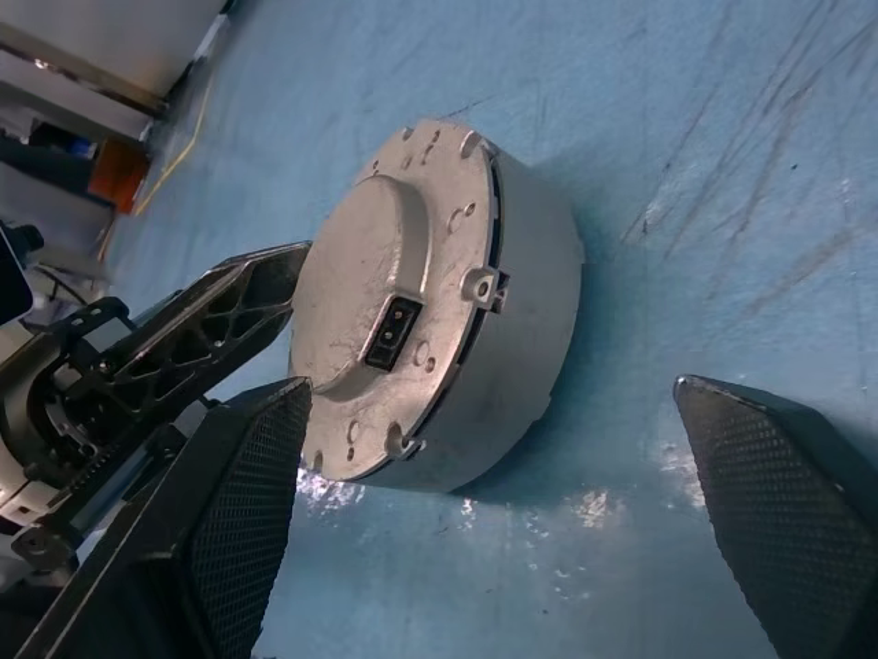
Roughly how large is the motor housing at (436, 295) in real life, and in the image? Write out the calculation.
Physical span ≈ 8.7 cm
Endpoints: (410, 490), (460, 124)
Span in the image = sqrt((460 - 410)^2 + (490 - 124)^2) = 369 px
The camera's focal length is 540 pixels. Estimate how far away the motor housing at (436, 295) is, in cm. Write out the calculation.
Depth = focal length * physical span / span in the image = 540 * 8.7 / 369 = 12.7 cm
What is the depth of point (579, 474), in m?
0.13
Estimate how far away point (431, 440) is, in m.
0.12
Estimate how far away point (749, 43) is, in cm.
12.4
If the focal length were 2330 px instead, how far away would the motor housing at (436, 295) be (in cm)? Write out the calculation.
Depth = focal length * physical span / span in the image = 2330 * 8.7 / 369 = 54.9 cm
